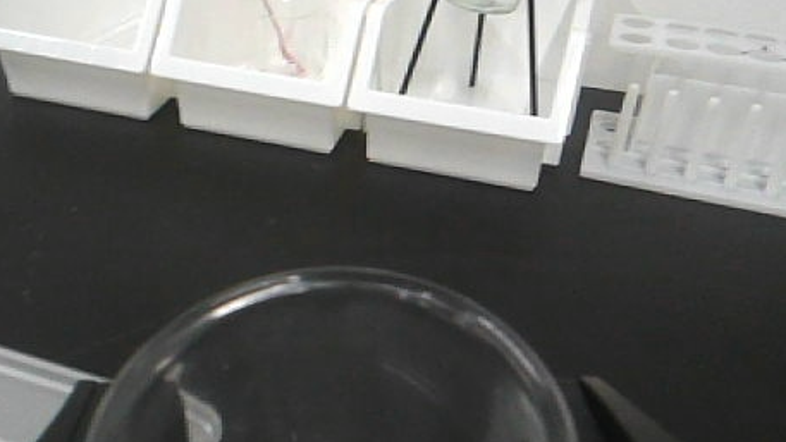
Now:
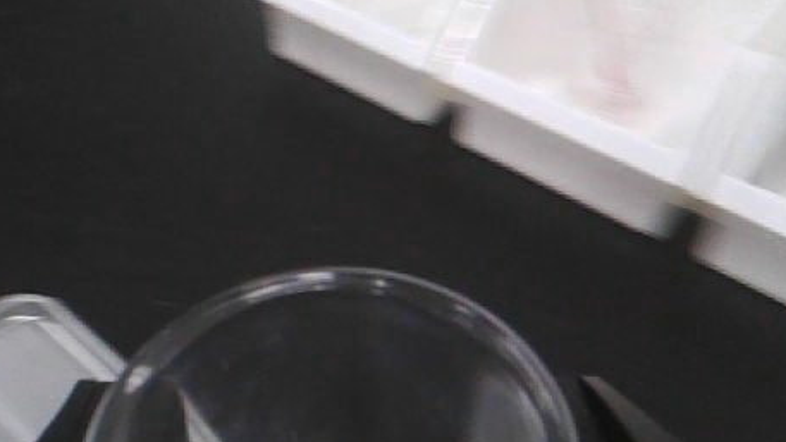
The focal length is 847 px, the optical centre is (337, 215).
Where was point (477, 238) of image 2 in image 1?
[211, 185]
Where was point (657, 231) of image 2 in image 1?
[342, 149]
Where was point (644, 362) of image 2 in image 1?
[345, 232]
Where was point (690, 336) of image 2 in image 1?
[374, 209]
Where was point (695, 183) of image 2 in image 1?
[350, 103]
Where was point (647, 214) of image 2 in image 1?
[331, 138]
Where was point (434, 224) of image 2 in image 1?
[175, 183]
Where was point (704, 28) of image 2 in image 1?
[345, 2]
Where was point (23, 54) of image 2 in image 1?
out of view
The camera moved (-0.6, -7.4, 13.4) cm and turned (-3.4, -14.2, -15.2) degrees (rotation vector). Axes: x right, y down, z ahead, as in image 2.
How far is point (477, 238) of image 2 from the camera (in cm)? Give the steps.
Same point in image 1: (211, 185)
Lens distortion: small
Without the rotation = (211, 185) rotated by (3.4, 14.2, 15.2) degrees = (439, 131)
Disparity in y = 131 - 238 = -107 px
Pixels from centre = 131 - 215 = -84 px
Depth = (focal length × move down - pixels from centre × move ahead) / disparity = (847 × (-7.4) - (-84) × 13.4) / (-107) = (-6267.8 - (-1125.6)) / (-107) = -5142.2 / (-107) = 48.1 cm
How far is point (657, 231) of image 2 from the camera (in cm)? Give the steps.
Same point in image 1: (342, 149)
Lens distortion: small
Without the rotation = (342, 149) rotated by (3.4, 14.2, 15.2) degrees = (580, 128)
Disparity in y = 128 - 231 = -103 px
Pixels from centre = 128 - 215 = -87 px
Depth = (focal length × move down - pixels from centre × move ahead) / disparity = (847 × (-7.4) - (-87) × 13.4) / (-103) = (-6267.8 - (-1165.8)) / (-103) = -5102 / (-103) = 49.5 cm
